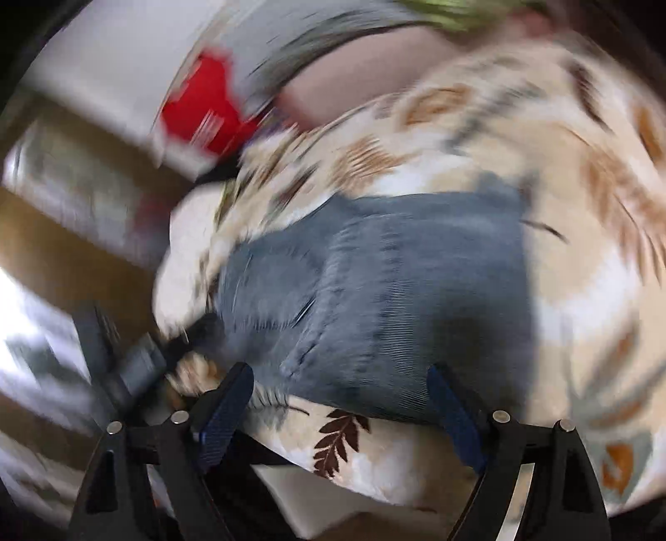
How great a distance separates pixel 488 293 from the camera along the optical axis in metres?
0.153

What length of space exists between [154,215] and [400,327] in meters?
1.429

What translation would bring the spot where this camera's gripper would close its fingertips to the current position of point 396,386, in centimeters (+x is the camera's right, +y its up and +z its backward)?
(4.2, -3.1, -4.0)

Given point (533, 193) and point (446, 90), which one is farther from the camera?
point (446, 90)

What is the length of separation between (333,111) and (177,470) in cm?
75.1

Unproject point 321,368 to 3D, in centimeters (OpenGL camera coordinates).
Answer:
(-1.3, -6.8, -21.6)

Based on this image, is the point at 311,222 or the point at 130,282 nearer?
the point at 311,222

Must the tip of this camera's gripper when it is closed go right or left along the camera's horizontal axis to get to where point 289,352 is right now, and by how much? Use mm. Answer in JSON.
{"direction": "left", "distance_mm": 48}

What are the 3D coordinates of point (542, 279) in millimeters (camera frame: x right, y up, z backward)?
(137, 8, -129)

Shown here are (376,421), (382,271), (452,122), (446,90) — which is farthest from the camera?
(446,90)

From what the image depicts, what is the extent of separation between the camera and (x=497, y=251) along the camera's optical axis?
0.160 metres

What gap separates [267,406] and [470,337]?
0.713 feet

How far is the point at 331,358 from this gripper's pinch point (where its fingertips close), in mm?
89

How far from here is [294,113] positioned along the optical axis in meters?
0.618

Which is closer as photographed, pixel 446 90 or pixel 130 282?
pixel 446 90

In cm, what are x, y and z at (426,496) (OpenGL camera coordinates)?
(6.2, -14.0, -12.4)

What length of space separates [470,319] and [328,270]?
0.524 ft

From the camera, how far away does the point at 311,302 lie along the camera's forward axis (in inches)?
10.51

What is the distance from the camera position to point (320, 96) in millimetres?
541

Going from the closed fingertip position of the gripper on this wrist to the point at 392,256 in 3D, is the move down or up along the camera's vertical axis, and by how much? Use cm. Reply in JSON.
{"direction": "up", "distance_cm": 6.8}

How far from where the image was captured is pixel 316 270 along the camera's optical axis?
28.5cm

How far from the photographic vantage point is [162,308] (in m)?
0.619

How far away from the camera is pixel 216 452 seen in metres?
0.069

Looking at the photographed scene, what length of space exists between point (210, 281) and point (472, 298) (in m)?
0.461

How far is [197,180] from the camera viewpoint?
81.8 centimetres

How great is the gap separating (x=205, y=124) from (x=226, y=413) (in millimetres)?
868

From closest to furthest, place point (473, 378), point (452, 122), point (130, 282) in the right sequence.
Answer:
1. point (473, 378)
2. point (452, 122)
3. point (130, 282)
